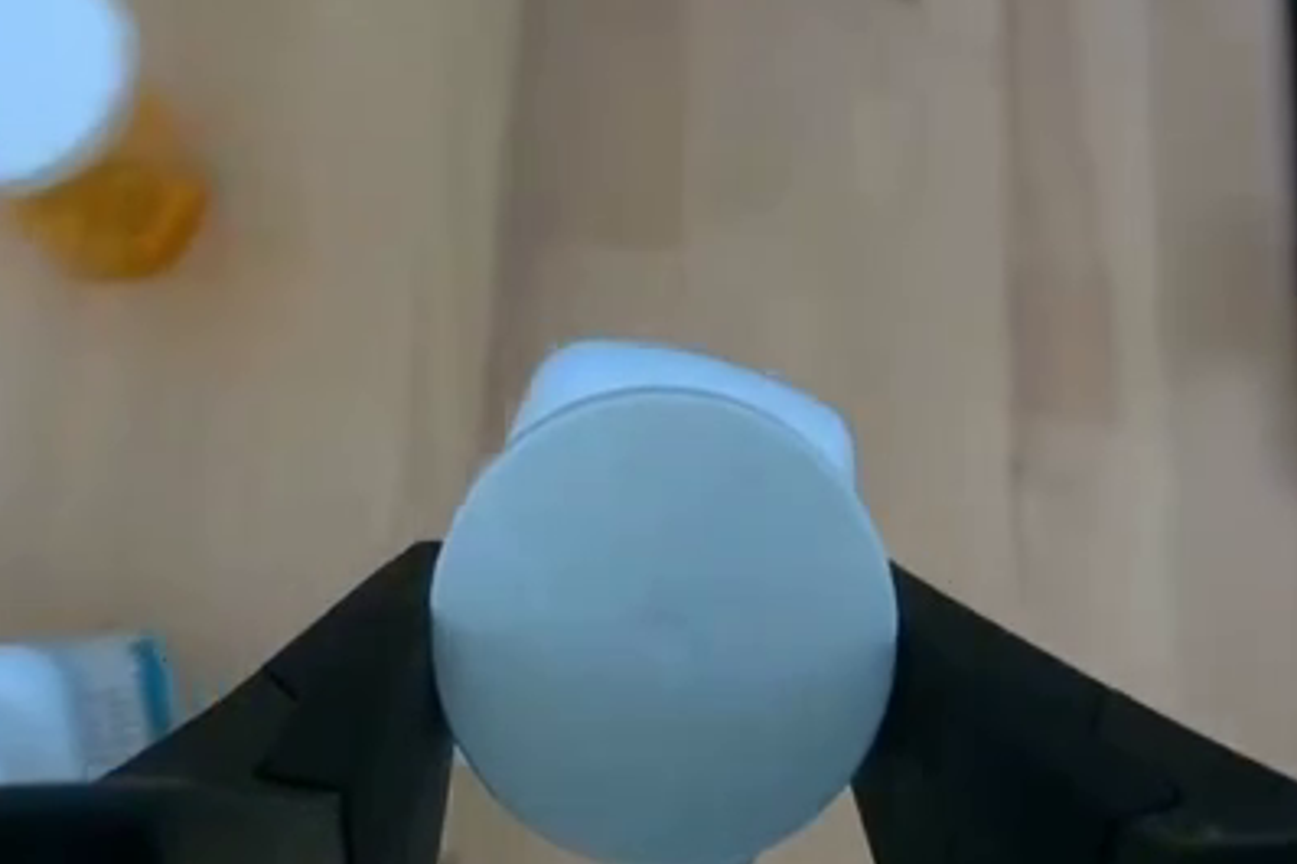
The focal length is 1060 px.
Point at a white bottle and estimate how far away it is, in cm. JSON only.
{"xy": [656, 647], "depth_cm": 8.7}
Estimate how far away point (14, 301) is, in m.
0.23
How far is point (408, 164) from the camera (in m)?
0.24
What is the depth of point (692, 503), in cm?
8.7
